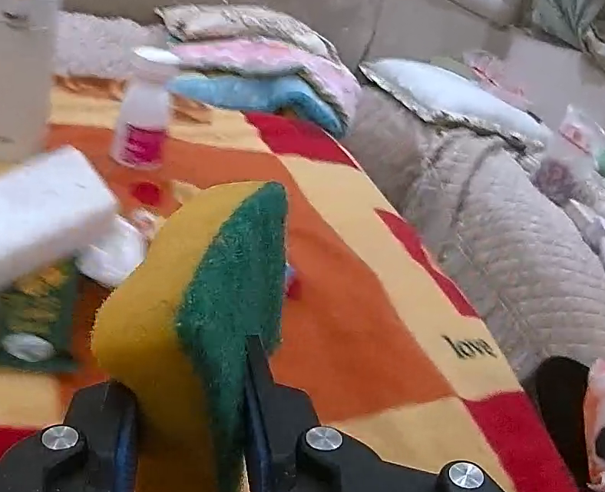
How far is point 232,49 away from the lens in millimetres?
1050

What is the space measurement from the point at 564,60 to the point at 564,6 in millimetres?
241

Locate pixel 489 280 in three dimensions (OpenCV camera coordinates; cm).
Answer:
(45.3, 8.2, 107.2)

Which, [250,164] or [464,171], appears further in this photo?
[464,171]

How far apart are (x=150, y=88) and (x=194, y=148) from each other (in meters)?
0.105

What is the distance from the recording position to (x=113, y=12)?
52.00 inches

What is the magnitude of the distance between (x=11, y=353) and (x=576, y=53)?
2.136m

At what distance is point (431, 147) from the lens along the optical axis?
137.0 cm

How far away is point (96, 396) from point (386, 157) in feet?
4.094

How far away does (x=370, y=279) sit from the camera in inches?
15.42

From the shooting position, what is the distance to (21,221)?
0.218 m

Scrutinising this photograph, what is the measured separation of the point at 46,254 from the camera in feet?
0.746

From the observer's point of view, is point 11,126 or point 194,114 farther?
point 194,114

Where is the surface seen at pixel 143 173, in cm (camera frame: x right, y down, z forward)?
(-14.2, -6.6, 40.5)

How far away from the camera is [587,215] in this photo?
3.557 ft

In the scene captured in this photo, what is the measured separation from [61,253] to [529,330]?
954 millimetres

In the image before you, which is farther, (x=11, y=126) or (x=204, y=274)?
(x=11, y=126)

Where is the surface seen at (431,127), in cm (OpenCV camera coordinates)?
(42.0, -36.1, 142.8)

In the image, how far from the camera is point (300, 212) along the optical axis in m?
0.443

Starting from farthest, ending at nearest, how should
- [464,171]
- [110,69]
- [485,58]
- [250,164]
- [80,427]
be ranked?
[485,58]
[464,171]
[110,69]
[250,164]
[80,427]

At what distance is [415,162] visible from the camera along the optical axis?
1.330m

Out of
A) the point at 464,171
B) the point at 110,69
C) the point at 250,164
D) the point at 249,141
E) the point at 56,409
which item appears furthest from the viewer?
the point at 464,171

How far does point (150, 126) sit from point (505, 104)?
156.9 centimetres
